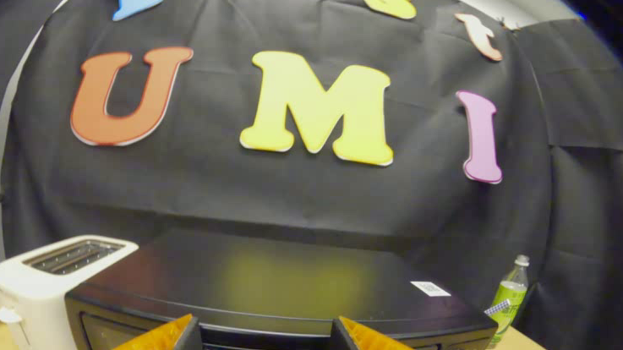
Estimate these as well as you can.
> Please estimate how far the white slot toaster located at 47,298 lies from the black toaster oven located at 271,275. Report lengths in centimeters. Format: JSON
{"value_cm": 21.0}
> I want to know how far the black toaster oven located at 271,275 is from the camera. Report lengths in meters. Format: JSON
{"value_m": 0.226}
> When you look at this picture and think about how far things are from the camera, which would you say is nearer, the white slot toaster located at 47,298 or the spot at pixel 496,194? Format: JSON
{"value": "white slot toaster located at 47,298"}
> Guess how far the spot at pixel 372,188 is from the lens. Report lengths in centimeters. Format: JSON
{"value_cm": 60.3}
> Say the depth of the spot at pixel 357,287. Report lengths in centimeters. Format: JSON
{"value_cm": 22.0}
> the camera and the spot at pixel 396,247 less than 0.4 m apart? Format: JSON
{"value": false}
